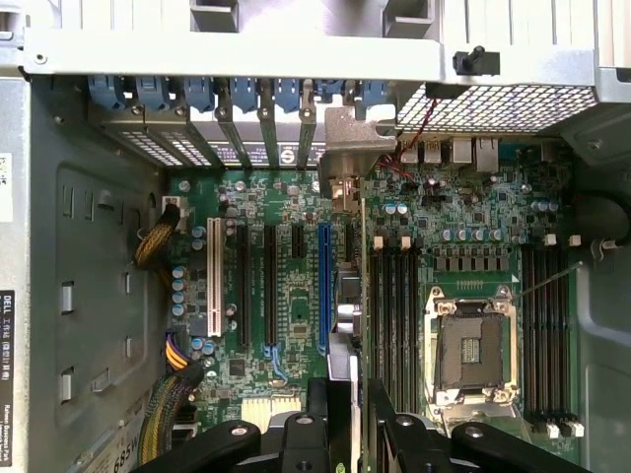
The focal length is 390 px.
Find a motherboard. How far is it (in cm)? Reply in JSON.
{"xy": [463, 241], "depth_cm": 30.6}
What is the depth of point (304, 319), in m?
0.296
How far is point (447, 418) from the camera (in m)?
0.289
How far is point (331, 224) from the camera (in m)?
0.299
